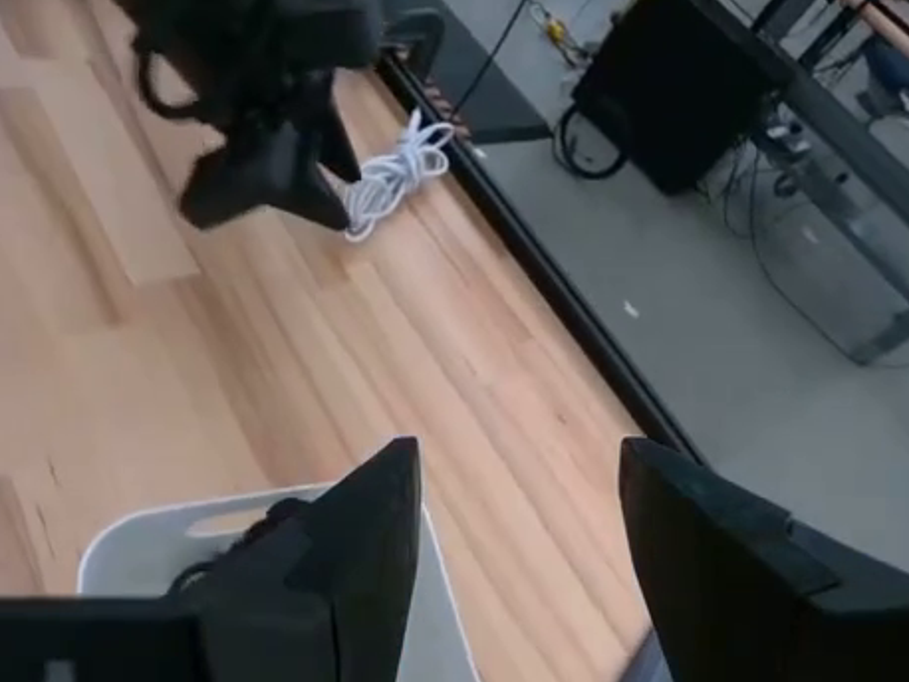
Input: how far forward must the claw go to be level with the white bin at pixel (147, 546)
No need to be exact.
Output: 0.11 metres
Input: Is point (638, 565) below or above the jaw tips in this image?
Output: Below
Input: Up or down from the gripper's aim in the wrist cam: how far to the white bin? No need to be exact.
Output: Down 0.10 metres
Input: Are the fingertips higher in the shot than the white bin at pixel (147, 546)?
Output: Yes
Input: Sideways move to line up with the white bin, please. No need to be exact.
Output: Left 0.13 metres
